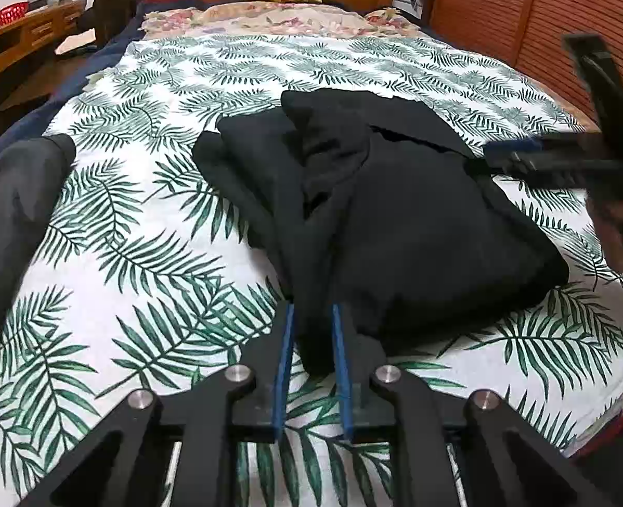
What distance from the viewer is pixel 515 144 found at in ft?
0.789

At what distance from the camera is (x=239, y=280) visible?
22.9 centimetres

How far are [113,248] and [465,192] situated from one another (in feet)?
0.926

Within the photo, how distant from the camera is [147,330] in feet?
0.597

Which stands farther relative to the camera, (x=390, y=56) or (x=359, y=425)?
(x=390, y=56)

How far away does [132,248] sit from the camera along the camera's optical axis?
0.239 meters

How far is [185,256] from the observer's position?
0.239 metres

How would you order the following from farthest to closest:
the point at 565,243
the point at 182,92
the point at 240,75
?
the point at 240,75
the point at 182,92
the point at 565,243

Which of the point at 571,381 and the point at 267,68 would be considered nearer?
the point at 571,381

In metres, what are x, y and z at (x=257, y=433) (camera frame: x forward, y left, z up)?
(0.068, 0.013, -0.044)

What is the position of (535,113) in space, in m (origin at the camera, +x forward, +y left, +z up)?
(0.599, -0.566, 0.339)

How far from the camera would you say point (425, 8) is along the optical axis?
4.366 feet

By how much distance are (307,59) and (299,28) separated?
604 millimetres

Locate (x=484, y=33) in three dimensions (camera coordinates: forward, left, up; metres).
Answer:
(1.032, -0.791, 0.982)

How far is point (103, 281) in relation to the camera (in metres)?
0.208

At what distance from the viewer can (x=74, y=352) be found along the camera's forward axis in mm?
158

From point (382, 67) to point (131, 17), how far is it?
129.2 centimetres

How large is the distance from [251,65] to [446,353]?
669mm

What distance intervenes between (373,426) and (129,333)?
17.1 centimetres

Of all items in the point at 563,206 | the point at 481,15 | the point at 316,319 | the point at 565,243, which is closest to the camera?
the point at 316,319

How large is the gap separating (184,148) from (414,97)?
1.484 feet

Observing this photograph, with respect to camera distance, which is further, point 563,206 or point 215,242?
point 563,206

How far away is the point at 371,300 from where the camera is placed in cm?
16.5
